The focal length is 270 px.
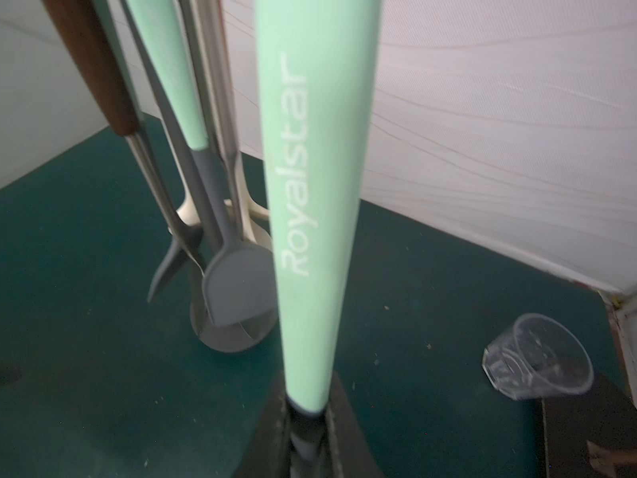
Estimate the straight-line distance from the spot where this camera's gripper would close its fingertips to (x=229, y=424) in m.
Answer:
0.32

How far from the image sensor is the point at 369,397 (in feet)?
1.24

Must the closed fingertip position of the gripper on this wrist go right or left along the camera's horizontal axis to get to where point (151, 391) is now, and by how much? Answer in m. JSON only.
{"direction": "left", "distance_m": 0.218}

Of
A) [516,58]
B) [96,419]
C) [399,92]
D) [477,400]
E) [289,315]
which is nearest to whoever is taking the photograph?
[289,315]

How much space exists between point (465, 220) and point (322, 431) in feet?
1.82

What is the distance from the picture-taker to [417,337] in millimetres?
435

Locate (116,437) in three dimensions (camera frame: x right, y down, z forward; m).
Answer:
(-0.247, 0.225, 0.316)

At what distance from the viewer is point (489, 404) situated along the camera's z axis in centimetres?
38.9

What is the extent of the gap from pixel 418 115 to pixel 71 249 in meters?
0.65

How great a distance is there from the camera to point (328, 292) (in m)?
0.07

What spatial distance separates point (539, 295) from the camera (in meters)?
0.51

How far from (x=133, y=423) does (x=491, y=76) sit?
25.17 inches

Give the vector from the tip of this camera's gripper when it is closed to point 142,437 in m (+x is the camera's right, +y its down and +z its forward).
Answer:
(-0.211, 0.177, 0.223)

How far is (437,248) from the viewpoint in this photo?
549mm

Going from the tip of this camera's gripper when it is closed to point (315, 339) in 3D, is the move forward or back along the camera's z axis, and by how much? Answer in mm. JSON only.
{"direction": "back", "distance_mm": 27}

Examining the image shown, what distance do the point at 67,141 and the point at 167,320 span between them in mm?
543

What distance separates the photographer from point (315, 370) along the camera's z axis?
0.236 ft

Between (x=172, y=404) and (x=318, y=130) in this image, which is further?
(x=172, y=404)

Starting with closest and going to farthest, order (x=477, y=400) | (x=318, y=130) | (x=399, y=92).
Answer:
(x=318, y=130)
(x=477, y=400)
(x=399, y=92)

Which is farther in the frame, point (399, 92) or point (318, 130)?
point (399, 92)

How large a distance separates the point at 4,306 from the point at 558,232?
0.90 m

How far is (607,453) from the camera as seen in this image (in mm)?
354

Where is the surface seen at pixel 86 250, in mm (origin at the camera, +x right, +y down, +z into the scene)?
(-419, 19, 457)

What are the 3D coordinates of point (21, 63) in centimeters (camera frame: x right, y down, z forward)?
(-59.7, -32.8, 49.2)

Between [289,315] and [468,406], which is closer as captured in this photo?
[289,315]

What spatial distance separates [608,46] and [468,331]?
1.236 feet

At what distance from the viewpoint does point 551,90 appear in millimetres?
365
